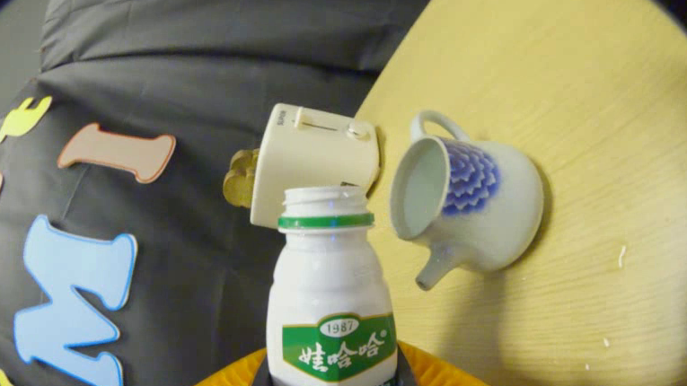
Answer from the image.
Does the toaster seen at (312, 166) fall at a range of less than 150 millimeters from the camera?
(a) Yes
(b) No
b
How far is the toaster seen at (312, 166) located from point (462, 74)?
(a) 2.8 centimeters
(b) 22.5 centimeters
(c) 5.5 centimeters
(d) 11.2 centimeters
b
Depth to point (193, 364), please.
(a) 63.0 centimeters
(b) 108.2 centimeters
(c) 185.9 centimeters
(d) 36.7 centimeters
d
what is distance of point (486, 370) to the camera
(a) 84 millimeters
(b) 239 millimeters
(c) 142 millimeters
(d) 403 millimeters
c
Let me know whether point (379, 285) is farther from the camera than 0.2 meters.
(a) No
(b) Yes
a
